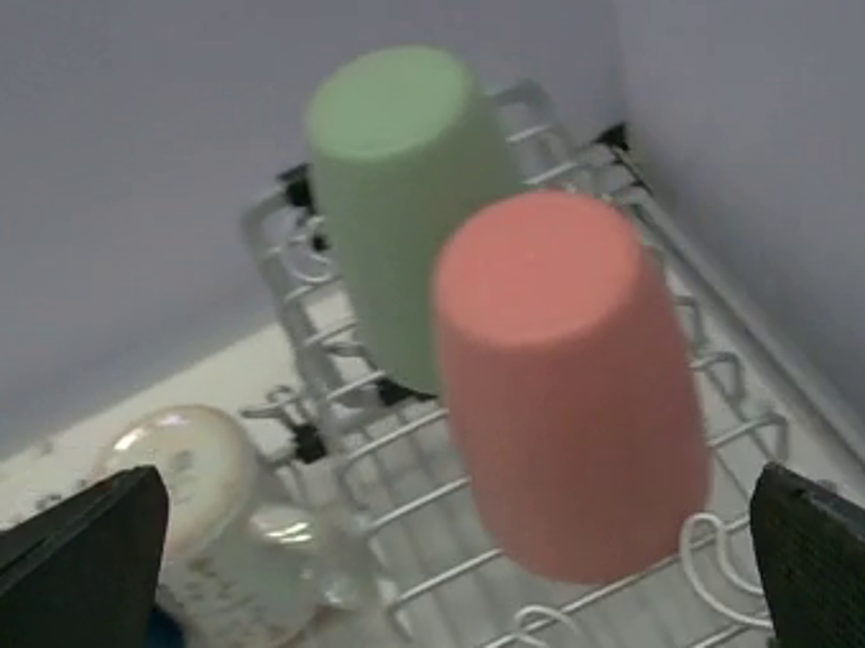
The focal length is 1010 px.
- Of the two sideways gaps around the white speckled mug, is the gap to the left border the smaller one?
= yes
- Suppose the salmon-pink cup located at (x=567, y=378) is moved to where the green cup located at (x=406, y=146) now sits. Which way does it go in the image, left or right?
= left
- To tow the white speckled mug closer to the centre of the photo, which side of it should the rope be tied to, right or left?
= right
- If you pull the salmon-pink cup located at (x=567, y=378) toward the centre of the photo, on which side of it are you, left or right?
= left
